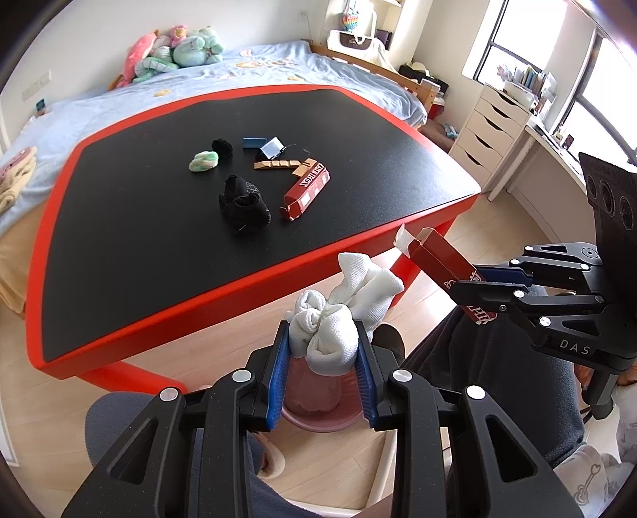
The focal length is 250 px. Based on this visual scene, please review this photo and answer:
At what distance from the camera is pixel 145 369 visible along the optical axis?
19.83 inches

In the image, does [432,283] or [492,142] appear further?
[492,142]

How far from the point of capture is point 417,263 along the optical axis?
0.515ft

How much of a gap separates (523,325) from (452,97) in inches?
93.48

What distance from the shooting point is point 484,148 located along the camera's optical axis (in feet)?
3.76

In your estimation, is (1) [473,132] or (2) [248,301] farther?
(1) [473,132]

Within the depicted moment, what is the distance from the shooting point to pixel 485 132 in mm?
1084

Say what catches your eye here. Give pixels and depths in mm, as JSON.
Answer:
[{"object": "pink bin", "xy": [318, 402], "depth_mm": 540}, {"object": "blue clip", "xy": [254, 142], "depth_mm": 298}, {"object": "small black ball", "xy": [222, 147], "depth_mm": 269}, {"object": "green-white ball", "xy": [203, 160], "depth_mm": 252}]

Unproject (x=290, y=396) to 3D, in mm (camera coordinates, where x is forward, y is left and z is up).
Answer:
(533, 77, -305)

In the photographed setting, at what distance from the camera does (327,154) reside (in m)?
0.32

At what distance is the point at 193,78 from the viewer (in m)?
0.69

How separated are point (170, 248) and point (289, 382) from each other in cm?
46.8

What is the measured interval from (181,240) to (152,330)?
0.09 m

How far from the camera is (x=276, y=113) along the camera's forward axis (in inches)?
15.04

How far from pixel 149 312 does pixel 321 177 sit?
0.23 m

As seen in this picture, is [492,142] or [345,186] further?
[492,142]

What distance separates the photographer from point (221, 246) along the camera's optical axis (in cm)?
21.0

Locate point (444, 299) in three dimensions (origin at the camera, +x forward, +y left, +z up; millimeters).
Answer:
(814, -448, -107)
